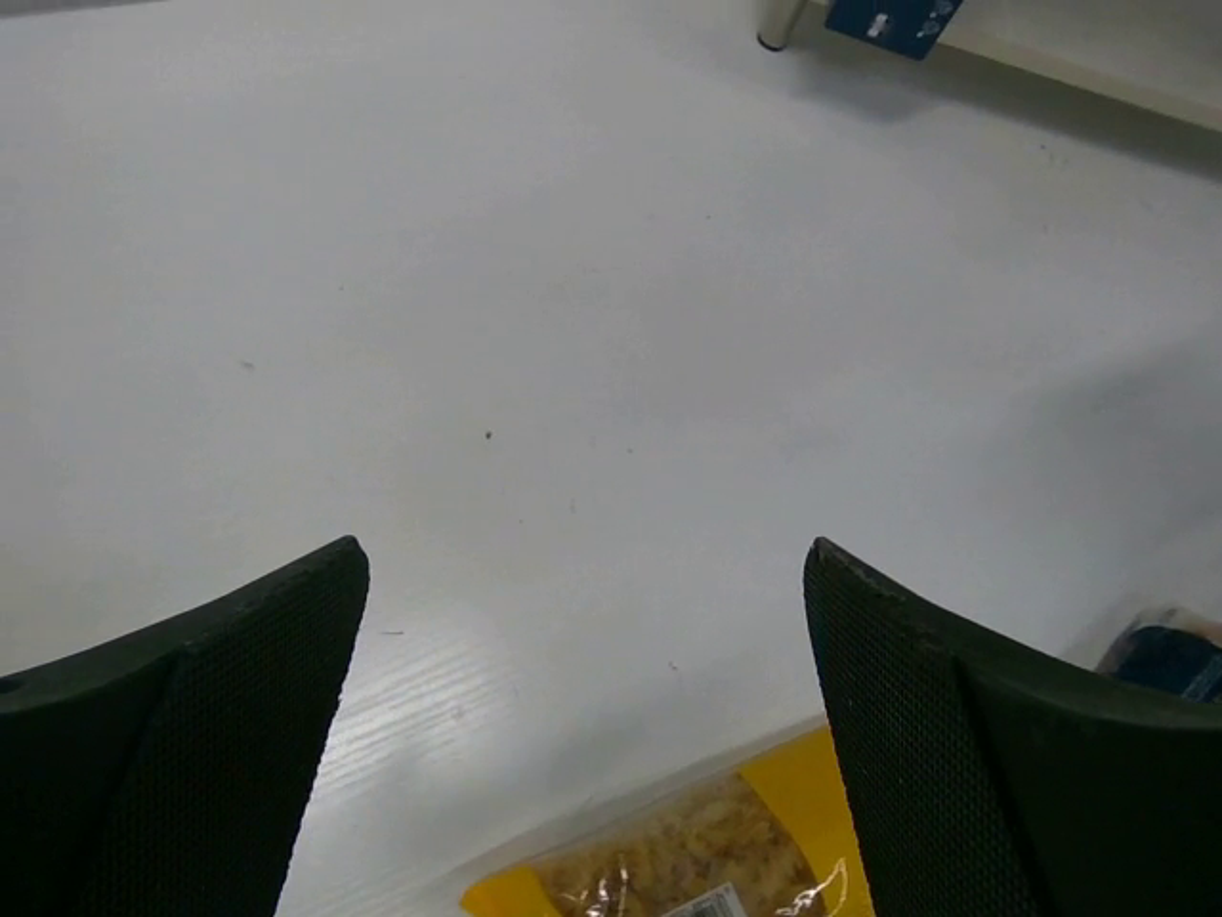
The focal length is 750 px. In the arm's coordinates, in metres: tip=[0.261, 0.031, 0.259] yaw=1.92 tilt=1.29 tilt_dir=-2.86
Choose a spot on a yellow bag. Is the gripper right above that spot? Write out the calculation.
Yellow bag: at (757, 841)
Where the gripper would land: (500, 691)
Gap right in the picture ≈ 0.116 m
Gap up in the picture ≈ -0.067 m
Picture right, in the arm's axes = (cos(yaw), sin(yaw)) = (cos(1.92), sin(1.92)) = (-0.342, 0.940)
Picture up, in the arm's axes = (-sin(yaw), cos(yaw)) = (-0.940, -0.342)
Move = gap right × picture right + gap up × picture up = 0.116 × (-0.342, 0.940) + (-0.067) × (-0.940, -0.342) = (0.023, 0.132) m
New position = tip + move = (0.261, 0.031) + (0.023, 0.132) = (0.284, 0.163) m
Distance to move = √(0.023² + 0.132²) = 0.134 m
Lined up (within 0.02 m)? 0.134 ≥ 0.02, so no
